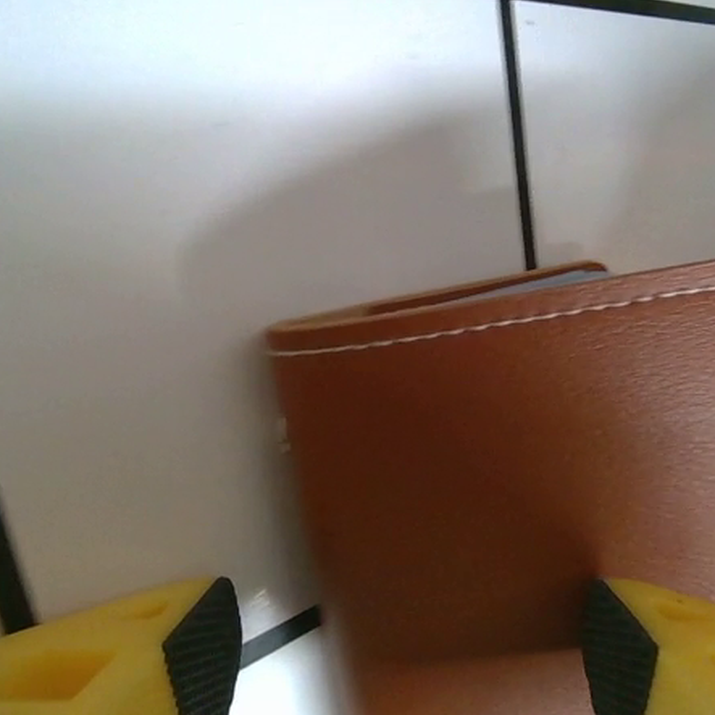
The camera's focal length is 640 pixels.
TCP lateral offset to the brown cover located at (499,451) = Right by 0.012m
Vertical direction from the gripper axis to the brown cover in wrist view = Up
